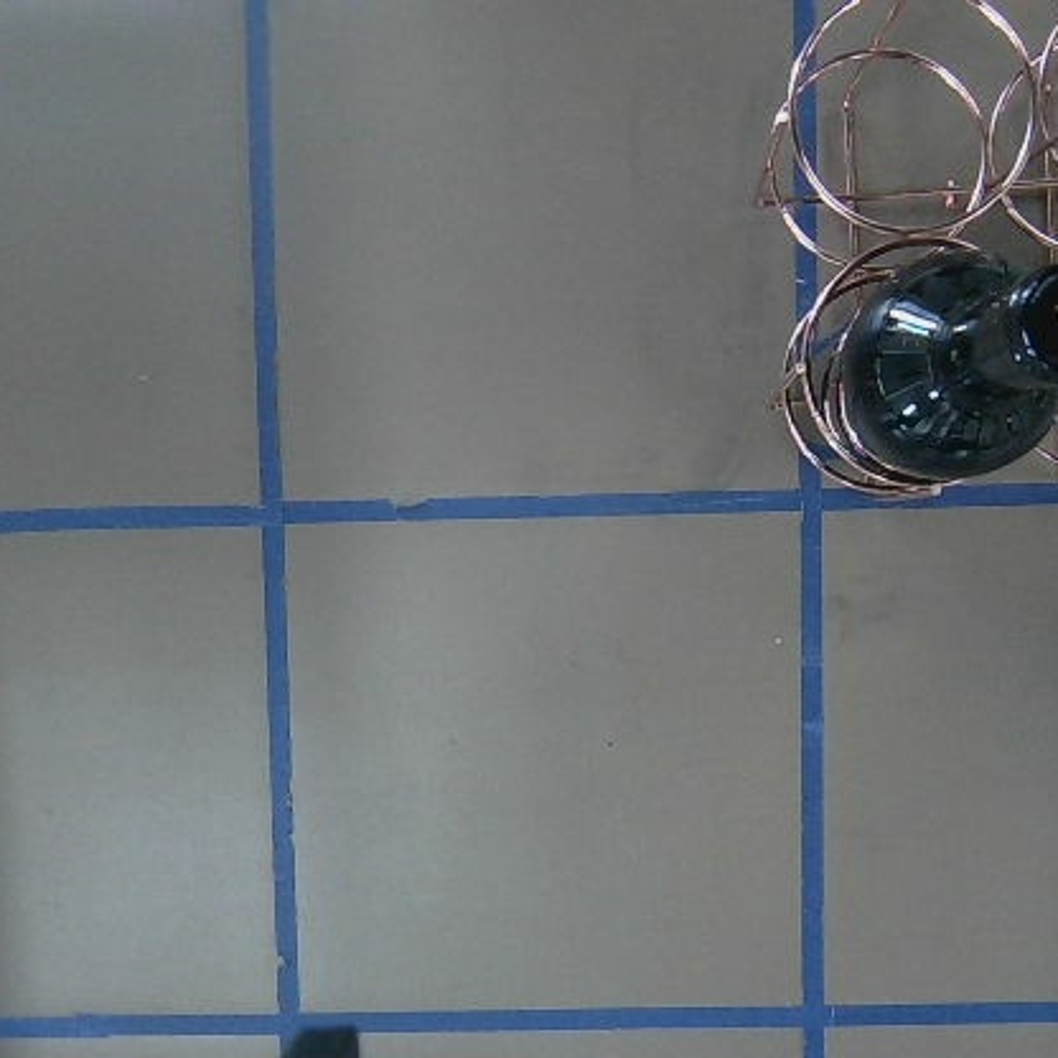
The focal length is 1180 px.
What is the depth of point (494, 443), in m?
0.530
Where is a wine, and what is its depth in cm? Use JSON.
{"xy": [962, 354], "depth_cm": 33.6}
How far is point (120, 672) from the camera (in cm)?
54.0
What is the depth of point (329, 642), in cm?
53.8
